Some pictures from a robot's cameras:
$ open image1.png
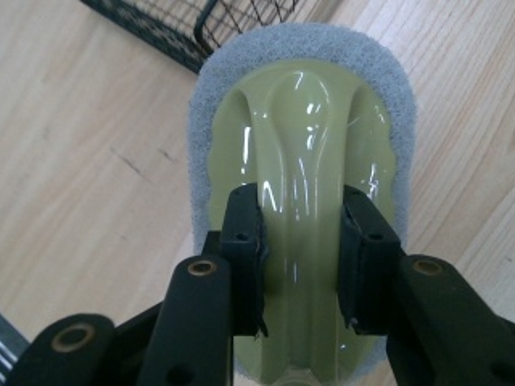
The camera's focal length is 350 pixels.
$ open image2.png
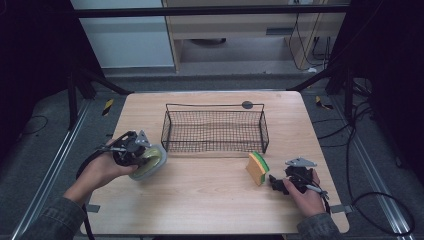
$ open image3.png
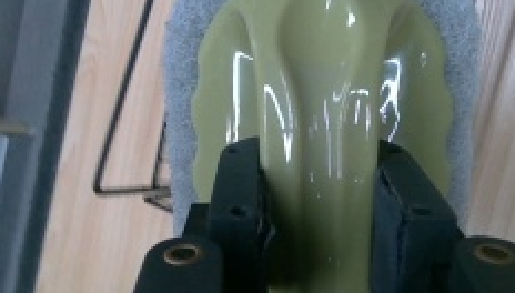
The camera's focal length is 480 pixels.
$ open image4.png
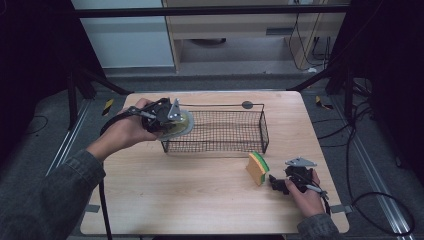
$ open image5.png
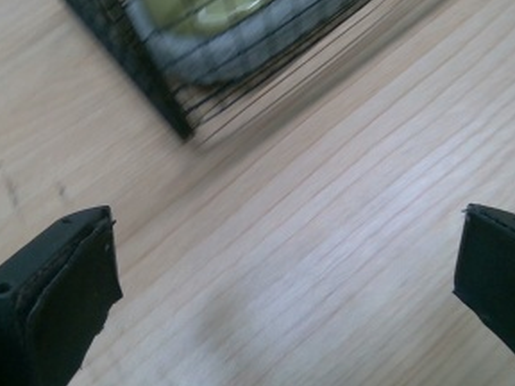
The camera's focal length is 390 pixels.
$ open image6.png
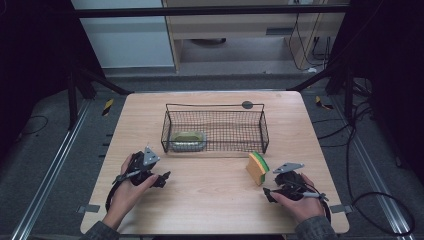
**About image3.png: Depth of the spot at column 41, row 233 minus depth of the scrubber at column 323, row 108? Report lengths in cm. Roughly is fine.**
125 cm.

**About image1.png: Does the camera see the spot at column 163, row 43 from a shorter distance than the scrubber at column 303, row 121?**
no

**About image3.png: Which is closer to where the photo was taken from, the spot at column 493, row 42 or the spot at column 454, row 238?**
I'd say the spot at column 454, row 238.

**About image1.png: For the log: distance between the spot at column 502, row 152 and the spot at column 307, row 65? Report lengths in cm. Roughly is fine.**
15 cm or so.

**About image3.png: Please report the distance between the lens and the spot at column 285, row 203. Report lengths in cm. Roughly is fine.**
Depth: 9 cm.

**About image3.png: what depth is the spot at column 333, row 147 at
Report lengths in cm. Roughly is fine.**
Roughly 9 cm from the viewpoint.

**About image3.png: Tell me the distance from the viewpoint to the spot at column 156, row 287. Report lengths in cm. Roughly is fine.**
Estimated at 6 cm.

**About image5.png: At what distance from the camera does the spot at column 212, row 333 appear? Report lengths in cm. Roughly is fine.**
Maybe 13 cm.

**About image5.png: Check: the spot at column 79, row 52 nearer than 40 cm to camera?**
yes

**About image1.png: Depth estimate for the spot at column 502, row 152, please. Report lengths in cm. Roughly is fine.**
Roughly 19 cm.

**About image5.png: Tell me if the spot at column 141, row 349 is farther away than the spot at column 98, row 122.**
no

